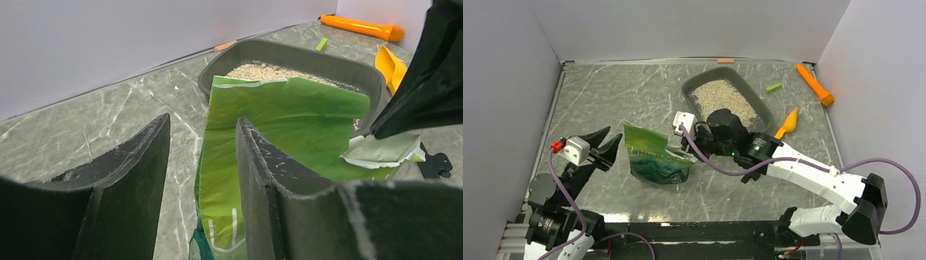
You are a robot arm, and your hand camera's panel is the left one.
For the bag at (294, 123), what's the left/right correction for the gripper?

right: 0.061 m

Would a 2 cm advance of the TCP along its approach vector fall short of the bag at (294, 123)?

yep

